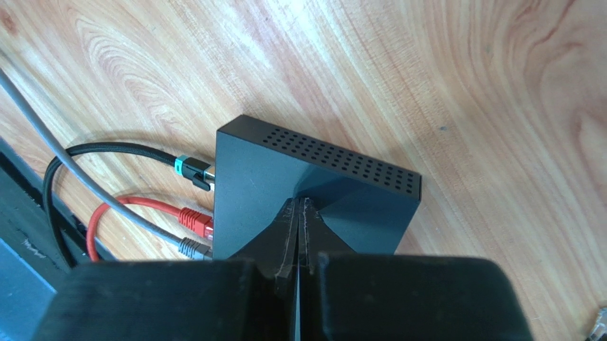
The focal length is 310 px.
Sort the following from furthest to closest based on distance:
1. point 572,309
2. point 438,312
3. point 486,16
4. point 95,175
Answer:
point 95,175 > point 572,309 > point 486,16 > point 438,312

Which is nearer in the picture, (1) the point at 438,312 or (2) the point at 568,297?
(1) the point at 438,312

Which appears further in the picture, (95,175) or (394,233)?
(95,175)

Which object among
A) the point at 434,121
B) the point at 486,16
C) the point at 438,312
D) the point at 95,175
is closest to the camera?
the point at 438,312

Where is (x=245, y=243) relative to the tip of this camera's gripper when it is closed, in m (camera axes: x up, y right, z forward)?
(-0.026, -0.030, 0.028)

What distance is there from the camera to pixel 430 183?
0.150m

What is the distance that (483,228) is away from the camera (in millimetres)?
152

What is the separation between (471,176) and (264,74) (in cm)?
11.1

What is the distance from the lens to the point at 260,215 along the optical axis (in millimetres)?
163

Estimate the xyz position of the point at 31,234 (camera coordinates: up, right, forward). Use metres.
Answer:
(-0.070, -0.289, 0.326)

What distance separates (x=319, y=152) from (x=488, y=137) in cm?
7.4

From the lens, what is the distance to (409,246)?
17.3cm

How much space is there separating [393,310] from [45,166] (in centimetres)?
32.9

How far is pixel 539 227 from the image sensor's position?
0.466 feet

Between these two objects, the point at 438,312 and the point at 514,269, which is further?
the point at 514,269

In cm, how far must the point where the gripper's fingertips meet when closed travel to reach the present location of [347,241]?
3.1

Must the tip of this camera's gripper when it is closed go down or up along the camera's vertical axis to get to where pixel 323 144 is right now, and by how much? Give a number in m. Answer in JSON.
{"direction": "up", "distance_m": 0.030}

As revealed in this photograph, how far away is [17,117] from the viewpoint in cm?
24.4

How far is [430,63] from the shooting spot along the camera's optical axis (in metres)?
0.125

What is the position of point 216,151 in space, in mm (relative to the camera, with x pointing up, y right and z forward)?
(9, -41, 153)

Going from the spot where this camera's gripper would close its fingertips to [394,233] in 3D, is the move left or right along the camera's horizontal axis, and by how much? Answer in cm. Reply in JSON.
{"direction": "right", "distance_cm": 4.5}

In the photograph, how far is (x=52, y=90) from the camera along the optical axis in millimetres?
213

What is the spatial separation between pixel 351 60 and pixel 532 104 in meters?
0.075

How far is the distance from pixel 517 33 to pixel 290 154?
9.9 cm

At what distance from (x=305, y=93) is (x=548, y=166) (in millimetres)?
112

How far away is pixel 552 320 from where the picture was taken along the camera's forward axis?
0.164 metres

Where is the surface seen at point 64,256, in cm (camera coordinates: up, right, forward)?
(-9.2, -24.9, 32.0)
